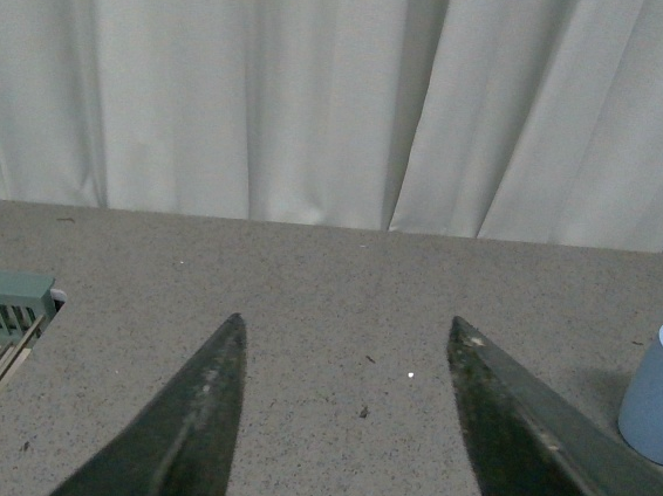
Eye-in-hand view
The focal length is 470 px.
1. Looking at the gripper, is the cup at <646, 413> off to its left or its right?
Right.
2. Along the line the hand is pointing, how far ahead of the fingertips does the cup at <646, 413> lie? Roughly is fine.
178 mm.
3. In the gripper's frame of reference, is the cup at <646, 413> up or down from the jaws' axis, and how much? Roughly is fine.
Down: 241 mm.
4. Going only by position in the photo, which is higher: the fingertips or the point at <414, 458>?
The fingertips.
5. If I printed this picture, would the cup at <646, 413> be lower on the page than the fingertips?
Yes.
